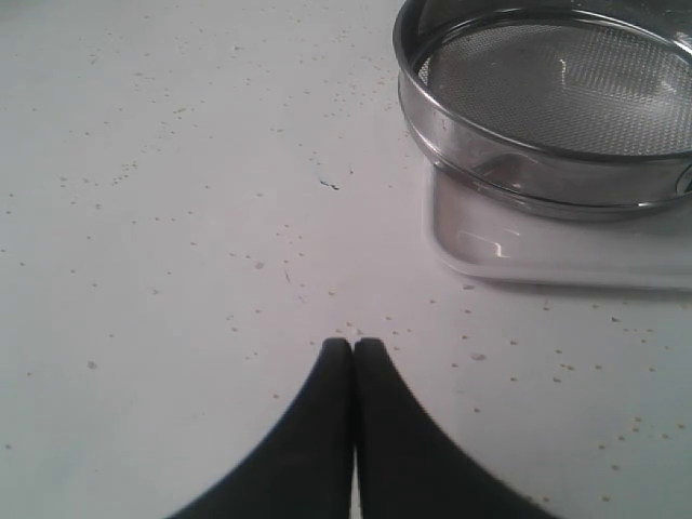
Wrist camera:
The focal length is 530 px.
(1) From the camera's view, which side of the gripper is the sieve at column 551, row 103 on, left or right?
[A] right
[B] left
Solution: [A] right
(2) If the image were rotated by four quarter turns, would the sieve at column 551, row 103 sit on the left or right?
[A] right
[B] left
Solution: [A] right
